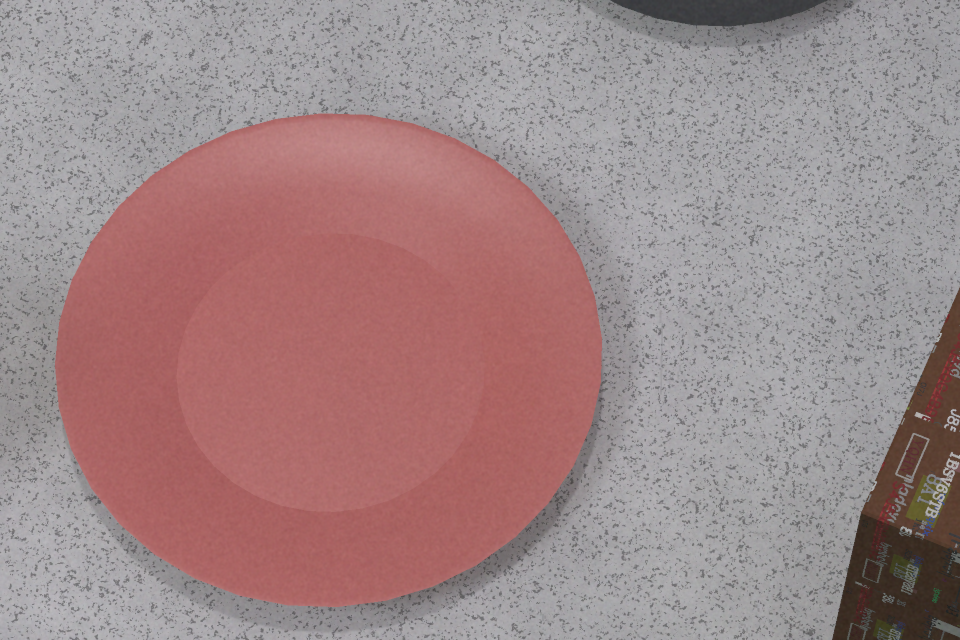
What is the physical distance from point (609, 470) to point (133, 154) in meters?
0.218

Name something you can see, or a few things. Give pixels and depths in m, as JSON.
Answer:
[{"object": "plate", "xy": [328, 360], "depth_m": 1.266}]

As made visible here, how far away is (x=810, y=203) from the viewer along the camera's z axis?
4.256ft

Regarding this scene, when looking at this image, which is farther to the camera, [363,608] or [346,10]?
[346,10]

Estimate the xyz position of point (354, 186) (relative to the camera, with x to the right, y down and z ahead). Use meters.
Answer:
(-0.046, -0.049, 1.290)

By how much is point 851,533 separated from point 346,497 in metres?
0.179

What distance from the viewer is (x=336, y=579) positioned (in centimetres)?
121.6

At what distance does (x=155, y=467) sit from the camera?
48.82 inches

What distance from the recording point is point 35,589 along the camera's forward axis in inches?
48.51

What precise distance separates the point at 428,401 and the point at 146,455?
10.3 centimetres

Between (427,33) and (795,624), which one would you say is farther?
(427,33)

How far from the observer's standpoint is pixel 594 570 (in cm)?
123.4

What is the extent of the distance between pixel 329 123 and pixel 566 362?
0.129m

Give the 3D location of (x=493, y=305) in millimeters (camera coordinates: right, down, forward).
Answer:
(5, -5, 1272)

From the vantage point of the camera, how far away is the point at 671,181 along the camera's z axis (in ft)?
4.271

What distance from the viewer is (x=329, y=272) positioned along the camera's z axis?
1.282 metres

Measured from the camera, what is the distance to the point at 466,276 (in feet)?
4.193
